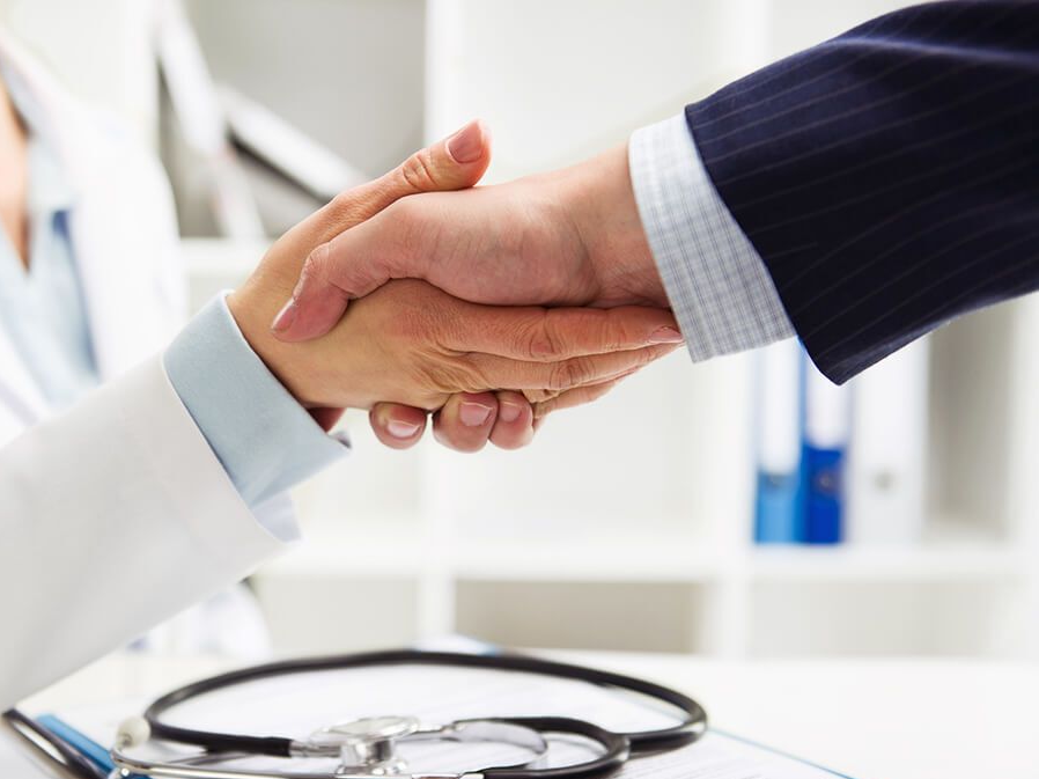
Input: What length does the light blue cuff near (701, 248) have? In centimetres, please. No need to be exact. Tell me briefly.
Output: The span of the light blue cuff near (701, 248) along its longest direction is 9 centimeters.
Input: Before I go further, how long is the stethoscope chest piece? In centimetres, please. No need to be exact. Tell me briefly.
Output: The true length of the stethoscope chest piece, not its pixel size, is 5 centimeters.
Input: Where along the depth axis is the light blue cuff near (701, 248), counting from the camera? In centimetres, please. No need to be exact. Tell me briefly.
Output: The distance between the lens and the light blue cuff near (701, 248) is 67 centimeters.
